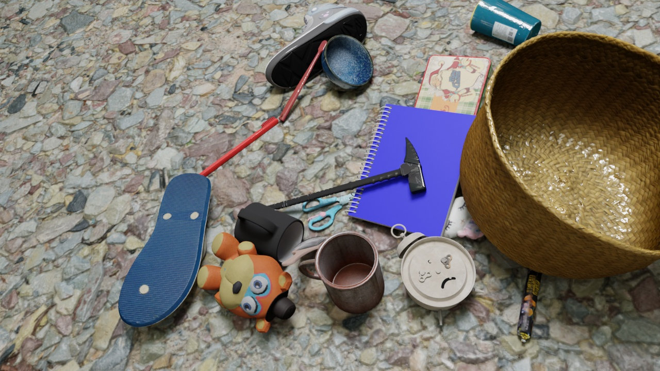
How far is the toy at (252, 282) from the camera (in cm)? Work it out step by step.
Edge pixels: (212, 250), (295, 306)
True span parallel to the image plane: about 15.4 cm
Apparent span = sqrt((295 - 212)^2 + (306 - 250)^2) = 100 px
Focal length: about 470 px
Distance from the camera = focal length * true span / apparent span = 470 * 15.4 / 100 = 72.4 cm
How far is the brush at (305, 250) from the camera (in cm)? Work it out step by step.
Edge pixels: (281, 264), (326, 236)
True span parallel to the image plane: about 8.3 cm
Apparent span = sqrt((326 - 281)^2 + (264 - 236)^2) = 53 px
Distance from the camera = focal length * true span / apparent span = 470 * 8.3 / 53 = 73.6 cm
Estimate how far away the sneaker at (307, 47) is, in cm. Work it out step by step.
Edge pixels: (265, 78), (362, 12)
True span parallel to the image plane: about 25.9 cm
Apparent span = sqrt((362 - 265)^2 + (78 - 12)^2) = 117 px
Distance from the camera = focal length * true span / apparent span = 470 * 25.9 / 117 = 104.0 cm
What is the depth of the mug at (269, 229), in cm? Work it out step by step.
Edge pixels: (238, 213), (301, 241)
True span parallel to the image plane: about 11.2 cm
Apparent span = sqrt((301 - 238)^2 + (241 - 213)^2) = 69 px
Distance from the camera = focal length * true span / apparent span = 470 * 11.2 / 69 = 76.3 cm
